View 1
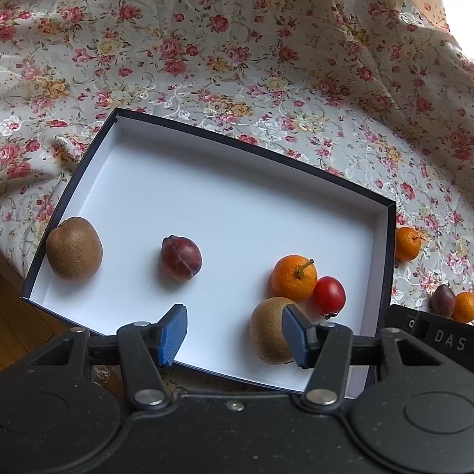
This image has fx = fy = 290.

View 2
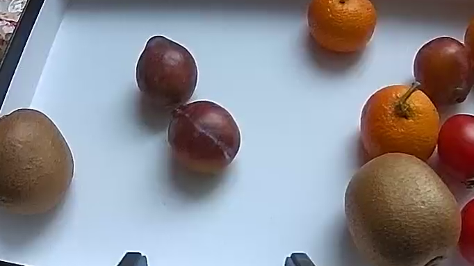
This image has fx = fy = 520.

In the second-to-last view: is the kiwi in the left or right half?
left
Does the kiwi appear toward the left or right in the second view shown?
left
